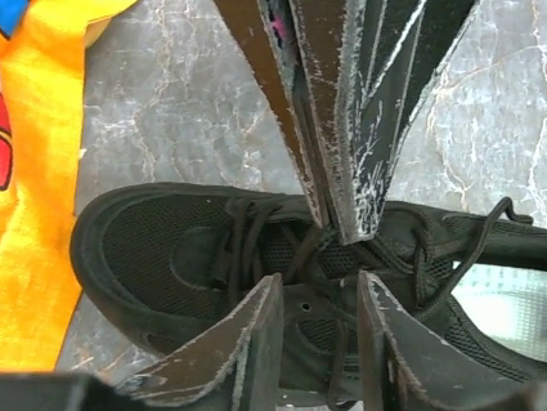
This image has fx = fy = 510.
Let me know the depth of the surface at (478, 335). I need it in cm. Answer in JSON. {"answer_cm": 18.0}
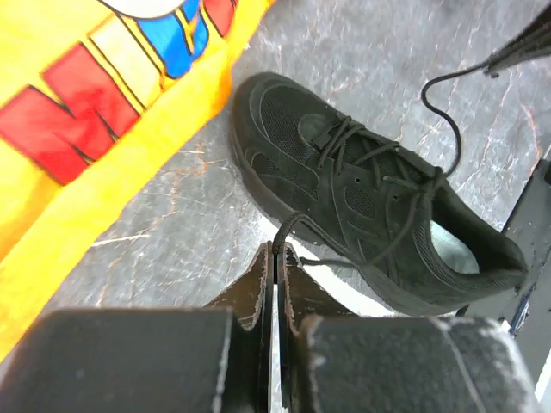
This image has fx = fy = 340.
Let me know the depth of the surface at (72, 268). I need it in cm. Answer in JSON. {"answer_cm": 26.9}
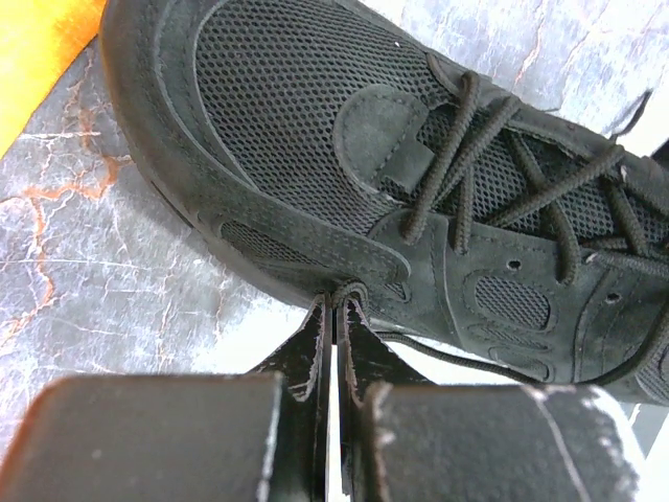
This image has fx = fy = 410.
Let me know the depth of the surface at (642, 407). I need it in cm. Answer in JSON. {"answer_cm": 31.1}
